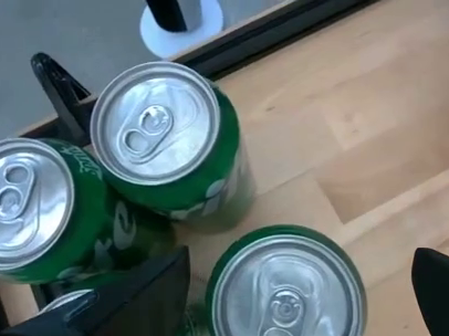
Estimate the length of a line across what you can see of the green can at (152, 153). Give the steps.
Real size ≈ 5.9 cm
Opposite edges: (105, 166), (239, 132)
Apparent size = √((239 − 105)² + (166 − 132)²) = 138 px
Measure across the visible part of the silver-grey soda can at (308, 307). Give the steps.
Real size ≈ 6.3 cm
Opposite edges: (207, 307), (365, 307)
Apparent size = 365 − 207 = 158 px
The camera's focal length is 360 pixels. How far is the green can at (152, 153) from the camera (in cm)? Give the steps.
Distance from the camera = focal length × real size / apparent size = 360 × 5.9 / 138 = 15.4 cm
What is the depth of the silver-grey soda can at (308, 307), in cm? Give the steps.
Distance from the camera = focal length × real size / apparent size = 360 × 6.3 / 158 = 14.4 cm
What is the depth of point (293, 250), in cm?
14.6
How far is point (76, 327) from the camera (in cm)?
6.0
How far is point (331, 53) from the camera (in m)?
0.285
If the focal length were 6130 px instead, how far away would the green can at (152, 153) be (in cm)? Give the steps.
Distance from the camera = focal length × real size / apparent size = 6130 × 5.9 / 138 = 262.1 cm
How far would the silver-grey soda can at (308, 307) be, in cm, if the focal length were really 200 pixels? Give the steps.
Distance from the camera = focal length × real size / apparent size = 200 × 6.3 / 158 = 8.0 cm
